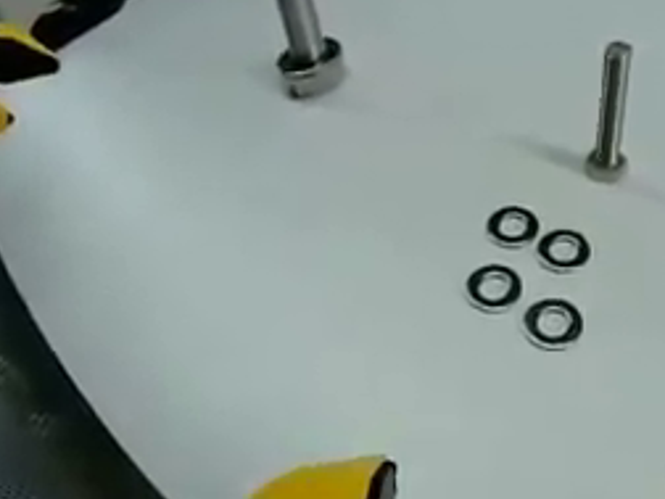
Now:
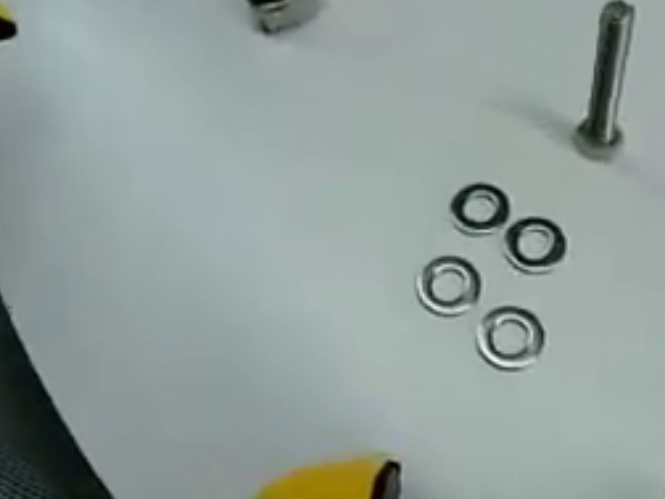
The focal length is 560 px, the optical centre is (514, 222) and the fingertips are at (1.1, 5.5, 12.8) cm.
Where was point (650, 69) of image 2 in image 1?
[646, 109]
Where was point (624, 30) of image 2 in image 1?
[623, 66]
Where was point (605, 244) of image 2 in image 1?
[627, 250]
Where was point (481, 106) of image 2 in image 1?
[496, 143]
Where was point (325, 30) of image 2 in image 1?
[351, 94]
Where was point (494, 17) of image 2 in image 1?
[502, 75]
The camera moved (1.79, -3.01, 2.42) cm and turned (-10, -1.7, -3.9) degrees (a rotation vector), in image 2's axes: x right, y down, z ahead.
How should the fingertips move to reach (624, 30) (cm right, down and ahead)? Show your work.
Same point in image 1: (623, 66)
Lens distortion: small
Corrected for the turn = (623, 66) rotated by (10, 1.7, 3.9) degrees = (663, -38)
Disparity in y = -38 − 30 = -68 px
Pixels from centre = -38 − 222 = -260 px
Depth = (focal length × move down − pixels from centre × move ahead) ÷ disparity = (560 × (-3.01) − (-260) × 2.42) ÷ (-68) = (-1685.6 − (-629.2)) ÷ (-68) = -1056.4 ÷ (-68) = 15.5 cm
Right of the camera ≈ 3.2 cm
Down from the camera ≈ -5.7 cm
Offset = (right, down, depth) − fingertips = (3.2, -5.7, 15.5) − (1.1, 5.5, 12.8) = (2.1, -11.2, 2.7) cm
Between the fingers? no
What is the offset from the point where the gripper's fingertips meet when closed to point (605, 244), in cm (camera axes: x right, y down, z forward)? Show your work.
Same point in image 1: (627, 250)
Lens distortion: small
Corrected for the turn = (627, 250) rotated by (10, 1.7, 3.9) degrees = (646, 160)
Disparity in y = 160 − 244 = -84 px
Pixels from centre = 160 − 222 = -62 px
Depth = (focal length × move down − pixels from centre × move ahead) ÷ disparity = (560 × (-3.01) − (-62) × 2.42) ÷ (-84) = (-1685.6 − (-150.04)) ÷ (-84) = -1535.56 ÷ (-84) = 18.3 cm
Right of the camera = (x − centre x) × depth ÷ focal length = (605 − 514) × 18.3 ÷ 560 = 3.0 cm
Down from the camera = (y − centre y) × depth ÷ focal length = (244 − 222) × 18.3 ÷ 560 = 0.7 cm
Offset = (right, down, depth) − fingertips = (3.0, 0.7, 18.3) − (1.1, 5.5, 12.8) = (1.9, -4.8, 5.5) cm
Between the fingers? no
